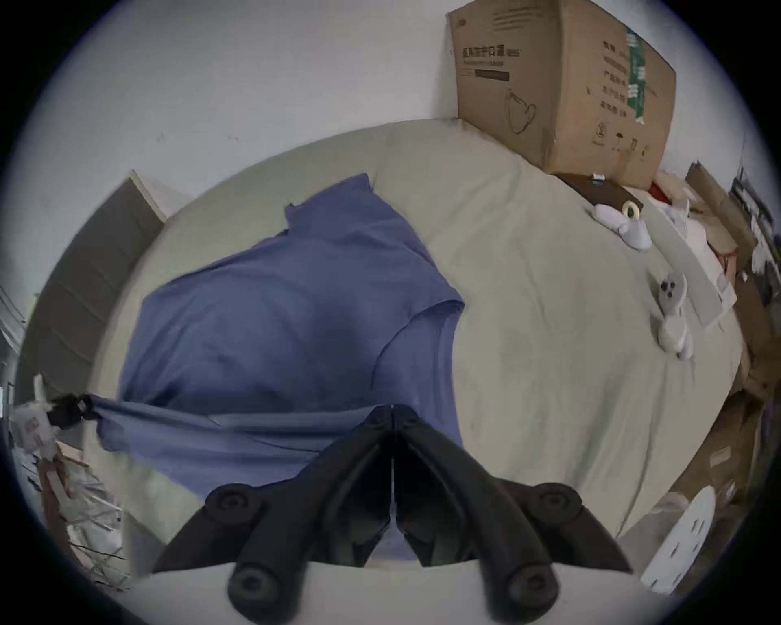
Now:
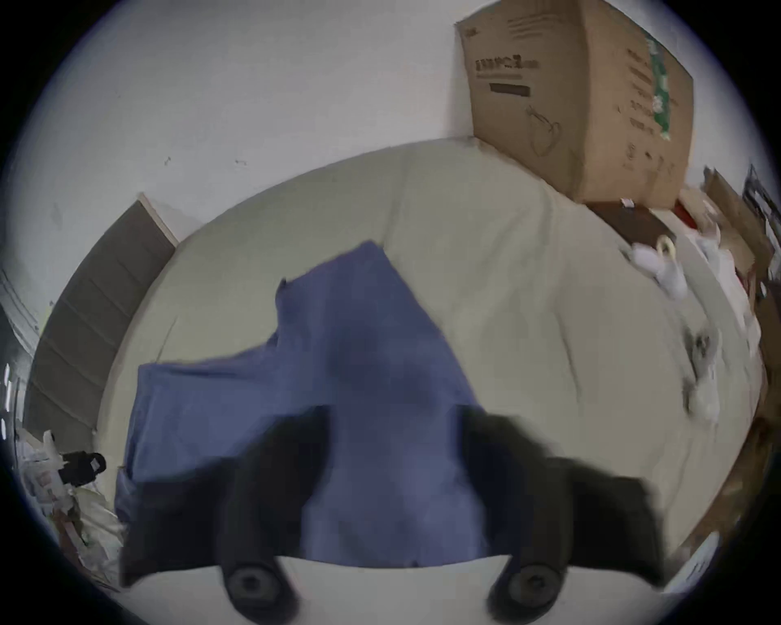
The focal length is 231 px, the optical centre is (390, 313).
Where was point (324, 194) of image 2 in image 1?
[314, 163]
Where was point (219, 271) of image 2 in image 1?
[211, 232]
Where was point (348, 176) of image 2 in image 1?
[336, 149]
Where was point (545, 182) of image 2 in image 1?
[519, 156]
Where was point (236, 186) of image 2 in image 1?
[228, 161]
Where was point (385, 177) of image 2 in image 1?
[371, 149]
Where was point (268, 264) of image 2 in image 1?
[260, 220]
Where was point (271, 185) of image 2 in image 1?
[262, 159]
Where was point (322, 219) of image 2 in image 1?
[312, 182]
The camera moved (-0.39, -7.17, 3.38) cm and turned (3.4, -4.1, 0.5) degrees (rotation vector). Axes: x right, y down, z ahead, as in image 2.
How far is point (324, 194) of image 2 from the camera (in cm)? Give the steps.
In image 1: (314, 163)
Lens distortion: too large to triangulate
Depth by eye ≈ 55.7 cm
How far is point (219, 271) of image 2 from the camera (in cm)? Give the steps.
In image 1: (211, 232)
Lens distortion: too large to triangulate
Depth by eye ≈ 47.1 cm
